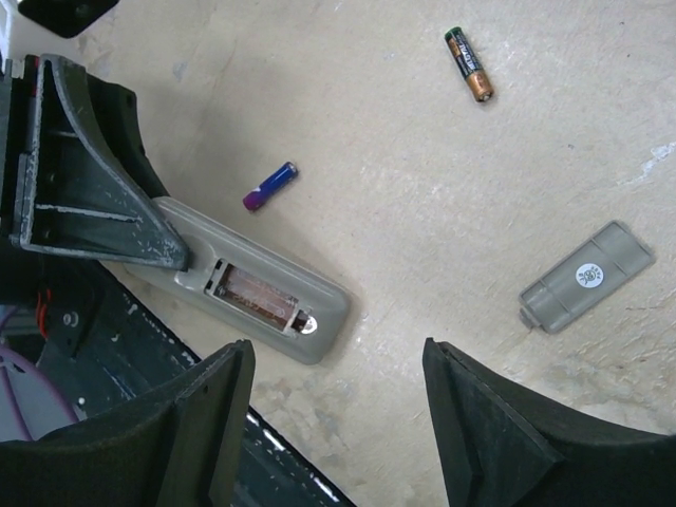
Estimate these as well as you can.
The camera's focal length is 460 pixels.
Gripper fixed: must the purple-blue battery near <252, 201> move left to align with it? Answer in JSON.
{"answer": false}
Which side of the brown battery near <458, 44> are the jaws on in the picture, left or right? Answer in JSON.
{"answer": "left"}
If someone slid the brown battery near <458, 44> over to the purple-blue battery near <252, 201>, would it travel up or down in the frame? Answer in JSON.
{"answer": "down"}
